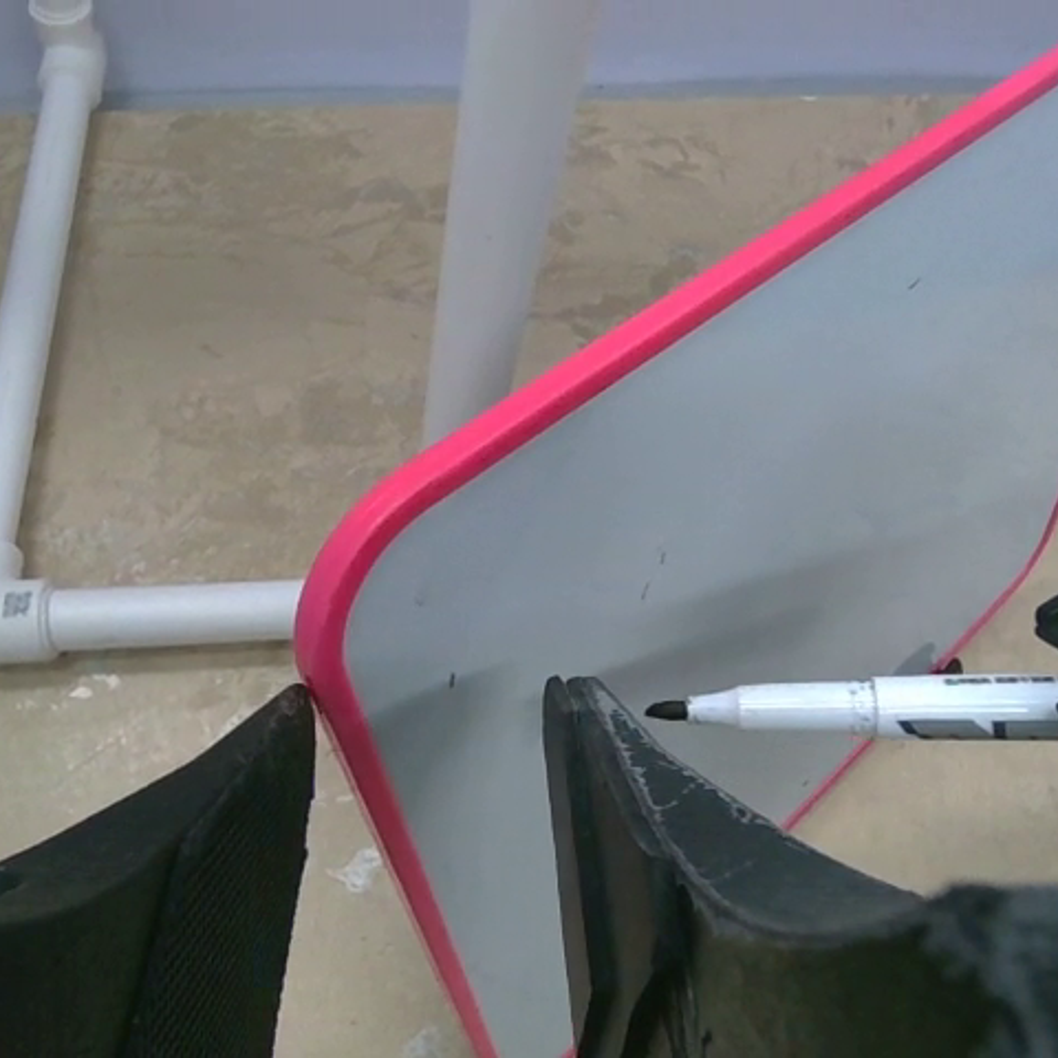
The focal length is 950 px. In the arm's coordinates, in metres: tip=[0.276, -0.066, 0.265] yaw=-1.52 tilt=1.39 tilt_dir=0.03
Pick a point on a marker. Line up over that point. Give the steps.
Marker: pixel (893, 706)
Where the gripper would land: (438, 734)
Offset right in the image ≈ 0.067 m
Offset up in the image ≈ -0.004 m
Image right, in the arm's axes = (cos(yaw), sin(yaw)) = (cos(-1.52), sin(-1.52)) = (0.051, -0.999)
Image up, in the arm's axes = (-sin(yaw), cos(yaw)) = (0.999, 0.051)
Move = offset right × image right + offset up × image up = 0.067 × (0.051, -0.999) + (-0.004) × (0.999, 0.051) = (-0.001, -0.067) m
Goal = tip + move = (0.276, -0.066) + (-0.001, -0.067) = (0.275, -0.133) m
Length of the move = √((-0.001)² + (-0.067)²) = 0.067 m
Lined up before the move (within 0.02 m)? 0.067 ≥ 0.02, so no
